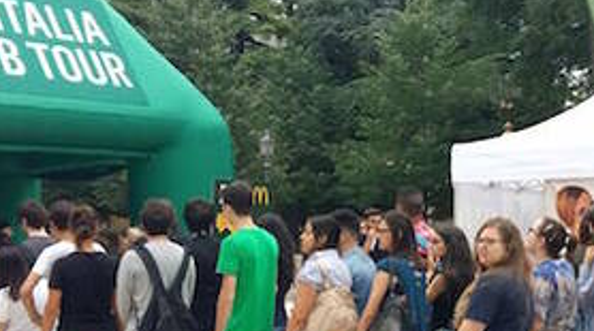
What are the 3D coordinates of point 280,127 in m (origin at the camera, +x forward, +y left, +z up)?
(32.77, 0.44, 1.10)

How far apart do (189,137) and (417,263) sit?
152 inches

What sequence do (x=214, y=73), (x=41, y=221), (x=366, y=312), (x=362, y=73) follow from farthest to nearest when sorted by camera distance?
(x=362, y=73) > (x=214, y=73) > (x=41, y=221) > (x=366, y=312)

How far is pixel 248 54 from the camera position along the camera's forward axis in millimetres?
35412

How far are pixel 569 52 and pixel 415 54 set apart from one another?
380 cm

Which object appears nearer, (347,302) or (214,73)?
(347,302)

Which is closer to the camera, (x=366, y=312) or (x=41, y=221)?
(x=366, y=312)

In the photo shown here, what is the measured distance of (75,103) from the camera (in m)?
9.25

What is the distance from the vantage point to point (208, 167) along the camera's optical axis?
32.7 feet

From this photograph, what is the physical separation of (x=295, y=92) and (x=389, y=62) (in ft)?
23.4

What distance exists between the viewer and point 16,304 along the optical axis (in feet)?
26.0

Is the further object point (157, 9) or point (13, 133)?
point (157, 9)

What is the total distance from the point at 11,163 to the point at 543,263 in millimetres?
7182

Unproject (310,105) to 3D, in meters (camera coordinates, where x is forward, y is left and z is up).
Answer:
(34.08, -0.43, 1.79)

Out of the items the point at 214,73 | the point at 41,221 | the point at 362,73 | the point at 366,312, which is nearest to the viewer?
the point at 366,312

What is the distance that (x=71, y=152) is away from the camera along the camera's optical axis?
9.74 metres

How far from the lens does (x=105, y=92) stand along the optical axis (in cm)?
956

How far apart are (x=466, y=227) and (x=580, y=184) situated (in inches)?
81.0

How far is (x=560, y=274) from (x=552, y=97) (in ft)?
74.5

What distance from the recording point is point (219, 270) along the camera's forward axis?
6.72m

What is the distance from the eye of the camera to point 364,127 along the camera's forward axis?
93.7ft

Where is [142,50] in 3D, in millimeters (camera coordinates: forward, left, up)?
(10266, 1350, 1017)

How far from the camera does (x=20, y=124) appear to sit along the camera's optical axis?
8.91 metres
